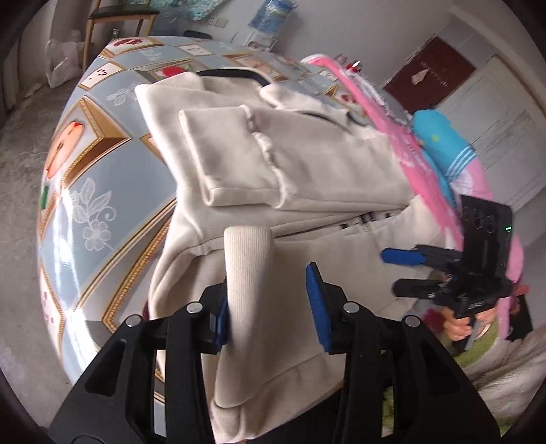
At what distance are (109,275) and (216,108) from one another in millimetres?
175

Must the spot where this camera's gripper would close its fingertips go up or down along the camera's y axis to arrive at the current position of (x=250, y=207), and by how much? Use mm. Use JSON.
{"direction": "up", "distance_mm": 43}

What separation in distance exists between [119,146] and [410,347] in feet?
0.751

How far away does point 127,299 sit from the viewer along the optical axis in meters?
0.098

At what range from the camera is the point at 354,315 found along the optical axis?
2.85 inches

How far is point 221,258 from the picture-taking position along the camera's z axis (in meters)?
0.129

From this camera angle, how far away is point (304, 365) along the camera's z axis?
0.366 feet

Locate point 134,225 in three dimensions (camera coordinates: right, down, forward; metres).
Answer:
(-0.096, 0.006, 0.121)

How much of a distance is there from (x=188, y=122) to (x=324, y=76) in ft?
1.984

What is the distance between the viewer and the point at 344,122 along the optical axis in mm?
368

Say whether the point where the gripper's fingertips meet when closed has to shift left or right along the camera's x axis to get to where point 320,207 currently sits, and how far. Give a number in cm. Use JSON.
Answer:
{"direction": "right", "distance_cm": 4.4}

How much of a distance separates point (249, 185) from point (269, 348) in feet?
0.379

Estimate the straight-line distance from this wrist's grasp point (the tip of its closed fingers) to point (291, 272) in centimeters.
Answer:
2.3

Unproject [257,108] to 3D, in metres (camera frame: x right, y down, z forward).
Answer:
(-0.020, -0.121, 0.212)

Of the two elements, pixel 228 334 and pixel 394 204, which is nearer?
pixel 228 334

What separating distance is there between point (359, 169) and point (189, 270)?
0.946 feet

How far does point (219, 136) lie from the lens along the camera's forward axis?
0.175 metres

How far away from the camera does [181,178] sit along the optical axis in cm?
13.9

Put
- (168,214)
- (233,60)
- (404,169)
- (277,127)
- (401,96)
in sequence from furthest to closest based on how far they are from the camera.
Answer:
(401,96) → (404,169) → (233,60) → (277,127) → (168,214)

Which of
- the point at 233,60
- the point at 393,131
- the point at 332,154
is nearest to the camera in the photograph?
the point at 332,154

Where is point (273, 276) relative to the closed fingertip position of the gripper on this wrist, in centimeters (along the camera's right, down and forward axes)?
(-0.1, 0.5, 0.8)

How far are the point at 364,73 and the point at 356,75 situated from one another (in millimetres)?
1987

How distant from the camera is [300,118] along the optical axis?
0.263 metres

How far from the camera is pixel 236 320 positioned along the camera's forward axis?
0.085 metres

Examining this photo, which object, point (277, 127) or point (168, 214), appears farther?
point (277, 127)

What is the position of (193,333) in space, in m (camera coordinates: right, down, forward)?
(-0.030, 0.043, 0.065)

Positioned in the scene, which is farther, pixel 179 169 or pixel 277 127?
pixel 277 127
